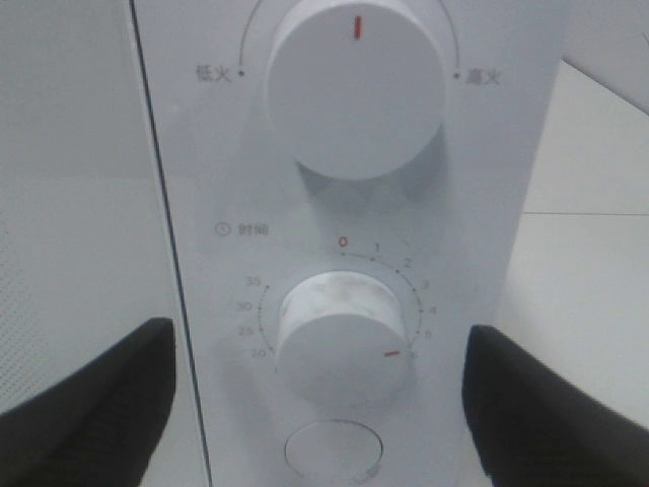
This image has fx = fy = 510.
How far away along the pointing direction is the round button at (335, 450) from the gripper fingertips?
1.6 in
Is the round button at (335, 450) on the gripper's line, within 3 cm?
no
